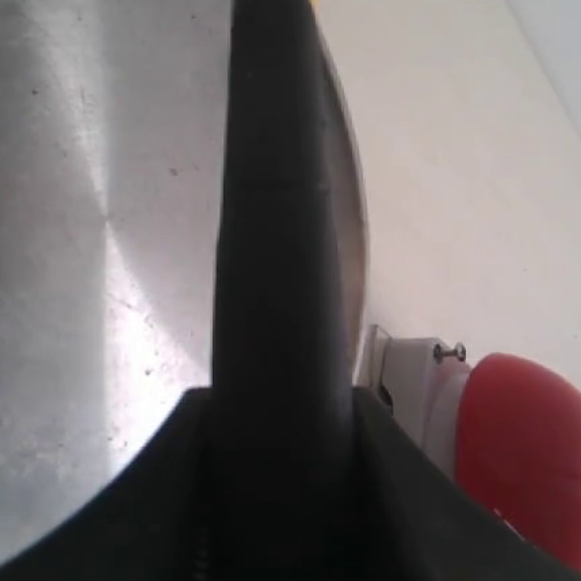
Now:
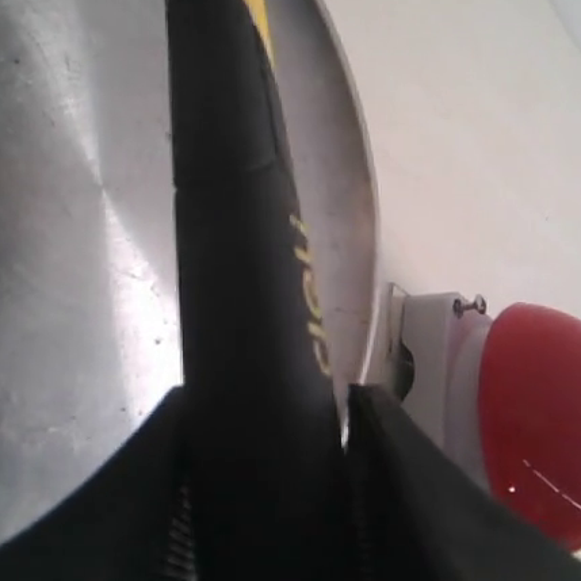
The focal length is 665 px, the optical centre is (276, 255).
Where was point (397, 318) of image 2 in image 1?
[379, 360]
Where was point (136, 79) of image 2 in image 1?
[146, 114]
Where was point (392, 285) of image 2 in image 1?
[375, 327]
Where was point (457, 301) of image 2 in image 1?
[437, 346]
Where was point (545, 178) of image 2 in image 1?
[526, 229]
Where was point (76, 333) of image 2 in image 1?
[70, 360]
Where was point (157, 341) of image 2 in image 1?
[147, 372]
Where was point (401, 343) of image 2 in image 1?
[381, 385]
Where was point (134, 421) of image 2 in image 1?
[120, 451]
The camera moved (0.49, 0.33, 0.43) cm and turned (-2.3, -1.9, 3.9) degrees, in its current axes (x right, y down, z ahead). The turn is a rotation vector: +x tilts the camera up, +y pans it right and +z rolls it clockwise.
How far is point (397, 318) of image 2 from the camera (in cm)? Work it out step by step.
Same point in image 1: (379, 360)
Lens distortion: small
With the camera's turn undone = (379, 360) rotated by (2.3, 1.9, -3.9) degrees = (407, 325)
Disparity in x = 407 - 397 = 10 px
Pixels from centre = 407 - 276 = 131 px
Depth = (focal length × move right - pixels from centre × move ahead) / disparity = (665 × 0.49 - 131 × 0.43) / 10 = (325.85 - 56.33) / 10 = 269.52 / 10 = 27.0 cm
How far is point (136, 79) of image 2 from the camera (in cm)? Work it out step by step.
Same point in image 1: (146, 114)
Lens distortion: small
With the camera's turn undone = (146, 114) rotated by (2.3, 1.9, -3.9) degrees = (157, 95)
Disparity in x = 157 - 136 = 21 px
Pixels from centre = 157 - 276 = -119 px
Depth = (focal length × move right - pixels from centre × move ahead) / disparity = (665 × 0.49 - (-119) × 0.43) / 21 = (325.85 - (-51.17)) / 21 = 377.02 / 21 = 18.0 cm
